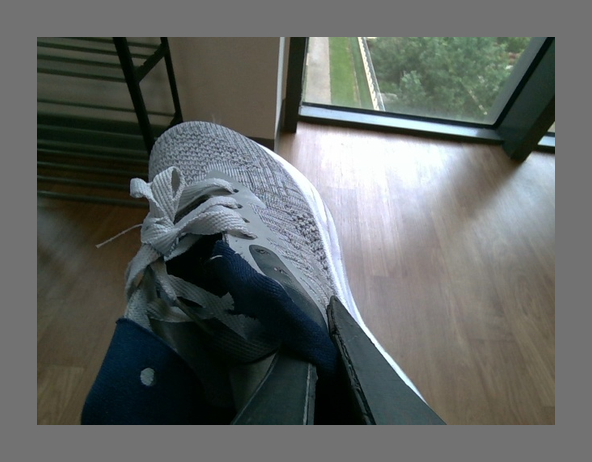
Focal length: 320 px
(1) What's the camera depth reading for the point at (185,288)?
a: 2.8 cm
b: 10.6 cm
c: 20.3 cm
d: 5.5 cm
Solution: b
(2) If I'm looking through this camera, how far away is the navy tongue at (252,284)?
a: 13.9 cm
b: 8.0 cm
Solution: b
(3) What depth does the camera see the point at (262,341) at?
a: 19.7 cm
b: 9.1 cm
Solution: b
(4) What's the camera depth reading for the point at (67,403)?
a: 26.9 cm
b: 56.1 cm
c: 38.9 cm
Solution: b
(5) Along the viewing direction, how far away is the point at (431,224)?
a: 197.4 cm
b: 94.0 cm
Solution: b
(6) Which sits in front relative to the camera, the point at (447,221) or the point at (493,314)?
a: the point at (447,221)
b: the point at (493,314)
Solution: b
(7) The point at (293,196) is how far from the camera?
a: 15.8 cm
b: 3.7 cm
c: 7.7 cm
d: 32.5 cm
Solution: a
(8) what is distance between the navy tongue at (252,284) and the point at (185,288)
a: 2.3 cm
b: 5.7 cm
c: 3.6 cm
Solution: c
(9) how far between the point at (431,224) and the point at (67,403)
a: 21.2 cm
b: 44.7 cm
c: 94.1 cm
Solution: c
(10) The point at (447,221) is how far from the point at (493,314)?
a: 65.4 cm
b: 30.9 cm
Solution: b
